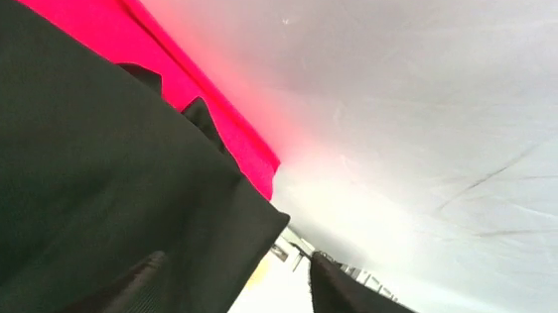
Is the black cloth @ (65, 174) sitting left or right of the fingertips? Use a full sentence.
To reach the black cloth @ (65, 174), the hand has to go left.
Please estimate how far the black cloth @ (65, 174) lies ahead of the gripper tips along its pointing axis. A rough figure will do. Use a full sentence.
The fingertips would come level with the black cloth @ (65, 174) after a forward move of 0.04m.
